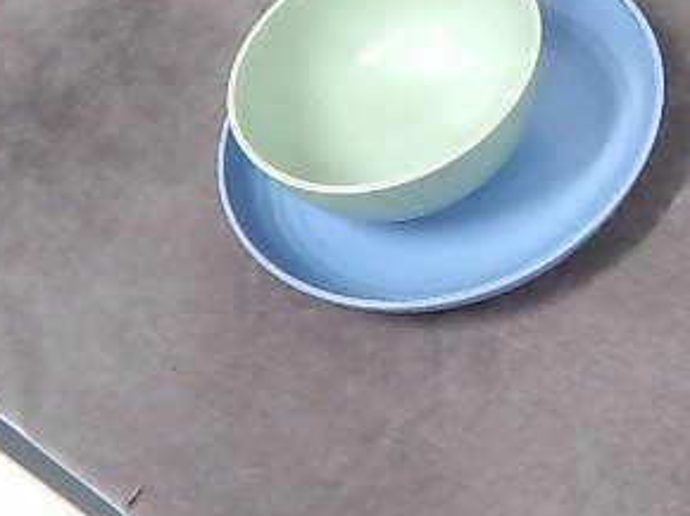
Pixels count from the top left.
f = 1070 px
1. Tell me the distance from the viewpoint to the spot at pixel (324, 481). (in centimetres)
41.5
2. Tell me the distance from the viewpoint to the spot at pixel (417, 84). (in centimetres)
50.0
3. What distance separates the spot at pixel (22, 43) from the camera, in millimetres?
624
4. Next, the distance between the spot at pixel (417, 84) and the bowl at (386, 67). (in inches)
0.7
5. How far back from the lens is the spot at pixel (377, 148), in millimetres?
491
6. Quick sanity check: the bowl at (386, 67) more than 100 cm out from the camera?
no
